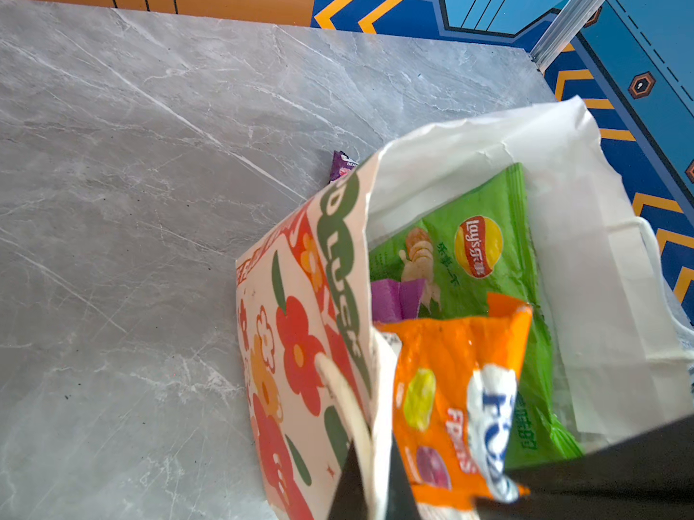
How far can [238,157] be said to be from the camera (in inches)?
16.55

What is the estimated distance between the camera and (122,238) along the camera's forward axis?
35.1cm

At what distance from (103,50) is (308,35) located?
28.4 cm

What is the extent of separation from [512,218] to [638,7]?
0.777m

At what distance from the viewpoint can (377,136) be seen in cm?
49.9

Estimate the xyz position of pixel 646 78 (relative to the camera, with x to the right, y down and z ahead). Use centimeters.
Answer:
(60.4, -34.2, 59.9)

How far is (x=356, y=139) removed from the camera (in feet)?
1.594

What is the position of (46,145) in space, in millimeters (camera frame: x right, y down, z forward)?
(-310, -112, 367)

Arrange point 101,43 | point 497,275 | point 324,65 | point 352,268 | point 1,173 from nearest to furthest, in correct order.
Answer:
point 352,268 → point 497,275 → point 1,173 → point 101,43 → point 324,65

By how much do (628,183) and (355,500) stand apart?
874mm

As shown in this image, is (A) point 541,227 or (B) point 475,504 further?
(A) point 541,227

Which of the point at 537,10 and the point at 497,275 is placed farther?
the point at 537,10

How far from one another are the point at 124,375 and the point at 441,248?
29.5 cm

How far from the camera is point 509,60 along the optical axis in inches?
27.43

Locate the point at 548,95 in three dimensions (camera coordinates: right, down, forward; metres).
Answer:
(0.457, -0.349, 0.694)

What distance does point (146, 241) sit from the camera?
0.355 meters

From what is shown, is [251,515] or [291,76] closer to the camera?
[251,515]

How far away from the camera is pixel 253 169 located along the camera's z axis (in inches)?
16.58

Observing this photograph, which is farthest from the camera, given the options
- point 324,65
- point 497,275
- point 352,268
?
point 324,65

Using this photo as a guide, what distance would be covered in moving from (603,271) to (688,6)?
739 mm

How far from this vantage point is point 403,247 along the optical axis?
23.4 cm

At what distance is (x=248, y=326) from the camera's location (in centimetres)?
23.6

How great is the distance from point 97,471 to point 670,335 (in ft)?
1.313
